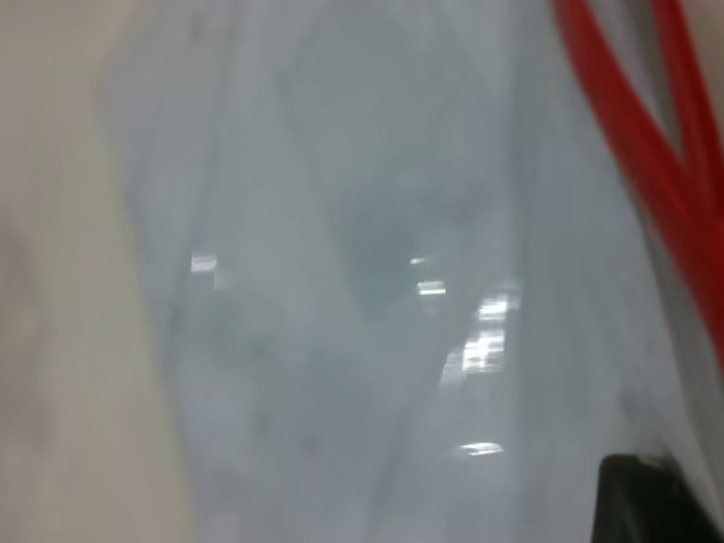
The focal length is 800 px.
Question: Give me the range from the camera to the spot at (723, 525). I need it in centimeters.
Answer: 11.5 cm

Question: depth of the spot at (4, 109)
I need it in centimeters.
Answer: 40.0 cm

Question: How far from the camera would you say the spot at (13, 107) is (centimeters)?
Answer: 39.4 cm

